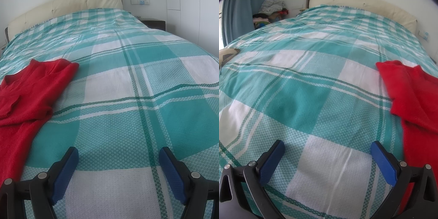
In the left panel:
From this vantage point, how far off is pixel (83, 157)? Tell me briefly.
0.118 m or so.
What's the distance to the bedspread at (158, 95) from the camera position? Tell me briefly.
0.161 m.
What is the distance between the camera and the sweater at (10, 106)? Tell me briefly.
Approximately 0.192 m.
Is distance camera to pixel (158, 101) smaller than 0.066 m? (Y/N)
N
